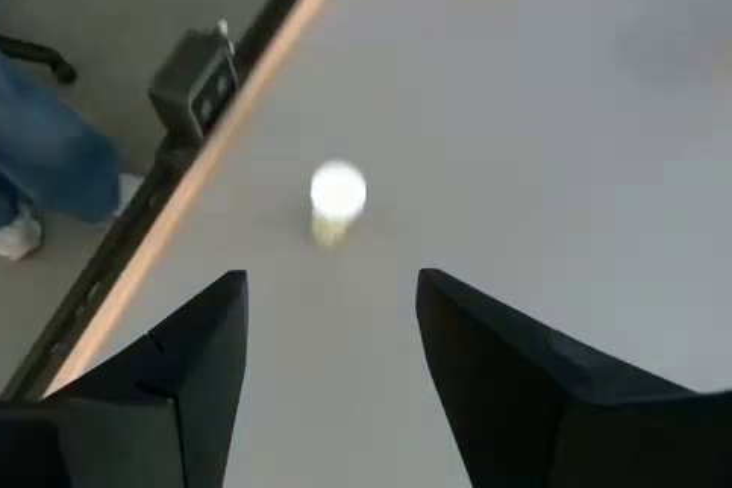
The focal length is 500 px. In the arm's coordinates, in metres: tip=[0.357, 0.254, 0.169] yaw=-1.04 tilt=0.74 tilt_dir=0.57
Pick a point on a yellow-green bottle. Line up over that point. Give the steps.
Yellow-green bottle: at (338, 200)
Going straight down, the gripper lands at: (325, 364)
Error right in the picture ~ 0.007 m
Error up in the picture ~ 0.069 m
Picture right, in the arm's axes = (cos(yaw), sin(yaw)) = (cos(-1.04), sin(-1.04)) = (0.506, -0.862)
Picture up, in the arm's axes = (-sin(yaw), cos(yaw)) = (0.862, 0.506)
Move = error right * picture right + error up * picture up = 0.007 * (0.506, -0.862) + 0.069 * (0.862, 0.506) = (0.063, 0.029) m
New position = tip + move = (0.357, 0.254) + (0.063, 0.029) = (0.420, 0.283) m
Length of the move = sqrt(0.063**2 + 0.029**2) = 0.069 m
Lined up to begin with (within 0.02 m)? 0.069 >= 0.02, so no
